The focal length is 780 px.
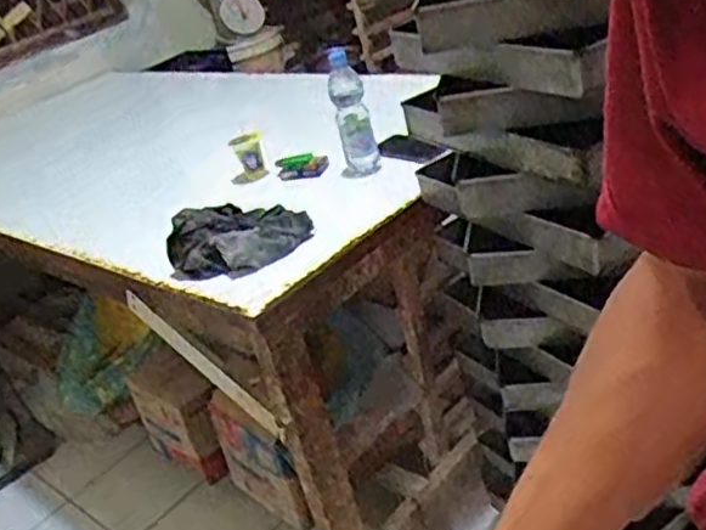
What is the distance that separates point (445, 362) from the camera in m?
1.668

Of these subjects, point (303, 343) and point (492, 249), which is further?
point (303, 343)

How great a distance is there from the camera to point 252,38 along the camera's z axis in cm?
275.5

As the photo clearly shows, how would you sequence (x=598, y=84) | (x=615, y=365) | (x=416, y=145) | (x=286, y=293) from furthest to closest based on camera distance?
(x=416, y=145)
(x=286, y=293)
(x=598, y=84)
(x=615, y=365)

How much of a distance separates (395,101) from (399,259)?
1.030ft

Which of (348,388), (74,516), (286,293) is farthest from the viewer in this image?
(74,516)

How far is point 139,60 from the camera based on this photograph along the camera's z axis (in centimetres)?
269.4

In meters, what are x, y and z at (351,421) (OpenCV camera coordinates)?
(-0.002, 0.299, 1.502)

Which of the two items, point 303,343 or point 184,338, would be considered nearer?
point 303,343

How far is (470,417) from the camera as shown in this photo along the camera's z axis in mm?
1701

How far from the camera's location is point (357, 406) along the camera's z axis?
1.516m

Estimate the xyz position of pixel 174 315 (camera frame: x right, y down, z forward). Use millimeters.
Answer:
(-305, 86, 1339)

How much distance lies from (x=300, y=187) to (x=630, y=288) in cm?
104.8

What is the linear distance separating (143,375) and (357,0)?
153.7 centimetres

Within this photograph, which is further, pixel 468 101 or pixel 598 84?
pixel 468 101

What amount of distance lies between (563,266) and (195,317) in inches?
24.00

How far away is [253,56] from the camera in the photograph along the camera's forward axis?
275.1cm

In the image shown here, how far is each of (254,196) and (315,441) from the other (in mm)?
474

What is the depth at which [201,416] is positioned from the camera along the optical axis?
5.264ft

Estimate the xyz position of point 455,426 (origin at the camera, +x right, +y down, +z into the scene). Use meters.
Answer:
(0.217, 0.343, 1.674)

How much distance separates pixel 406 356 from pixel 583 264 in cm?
55.8

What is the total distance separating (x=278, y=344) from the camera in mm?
1192

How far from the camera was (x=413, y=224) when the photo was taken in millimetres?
1372
